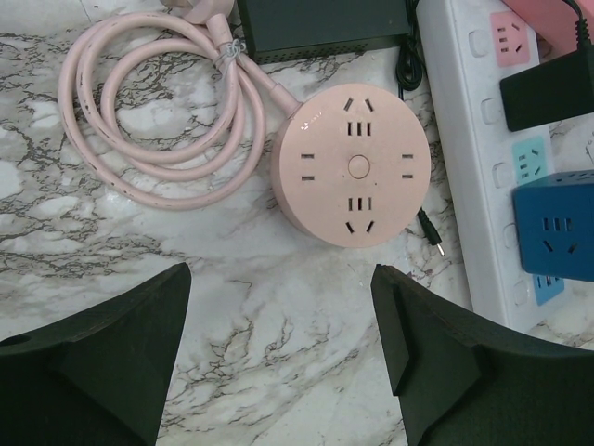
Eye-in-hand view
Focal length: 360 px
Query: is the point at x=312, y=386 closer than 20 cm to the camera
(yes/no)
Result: no
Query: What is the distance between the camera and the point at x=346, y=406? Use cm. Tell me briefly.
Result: The distance between the lens and the point at x=346, y=406 is 26.9 cm.
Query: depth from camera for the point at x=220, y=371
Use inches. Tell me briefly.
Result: The camera is separated from the point at x=220, y=371 by 9.5 in.
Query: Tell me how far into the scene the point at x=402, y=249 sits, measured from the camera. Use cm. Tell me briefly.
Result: The point at x=402, y=249 lies at roughly 26.8 cm from the camera.
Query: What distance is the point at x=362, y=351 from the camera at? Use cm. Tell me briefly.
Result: The point at x=362, y=351 appears at a camera distance of 26.8 cm.
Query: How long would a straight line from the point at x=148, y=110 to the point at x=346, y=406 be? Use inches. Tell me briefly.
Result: A string stretched from the point at x=148, y=110 to the point at x=346, y=406 would measure 9.6 in.
